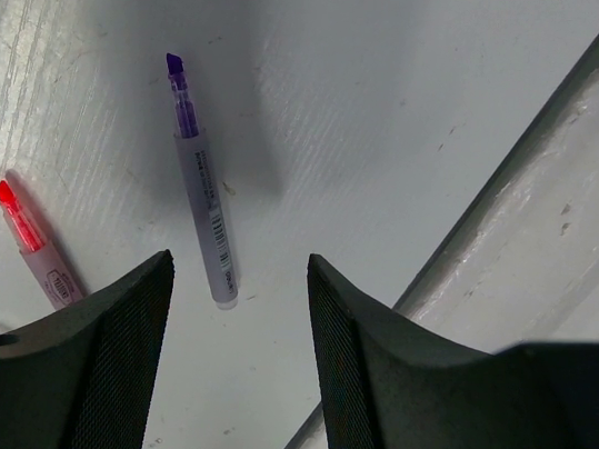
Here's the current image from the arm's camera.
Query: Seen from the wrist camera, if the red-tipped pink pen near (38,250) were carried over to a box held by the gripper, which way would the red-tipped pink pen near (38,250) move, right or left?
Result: Right
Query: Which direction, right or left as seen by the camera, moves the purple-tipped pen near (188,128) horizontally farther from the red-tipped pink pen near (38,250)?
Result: Right
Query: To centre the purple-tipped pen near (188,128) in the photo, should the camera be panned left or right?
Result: Left
